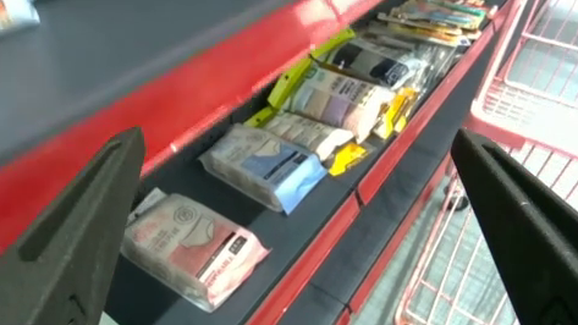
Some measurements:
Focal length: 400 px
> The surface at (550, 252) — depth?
Looks like 0.087 metres.
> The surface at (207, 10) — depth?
Looks like 0.281 metres.
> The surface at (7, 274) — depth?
Looks like 0.074 metres.
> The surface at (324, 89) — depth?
Looks like 0.858 metres.
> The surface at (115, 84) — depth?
Looks like 0.214 metres.
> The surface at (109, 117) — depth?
Looks like 0.205 metres.
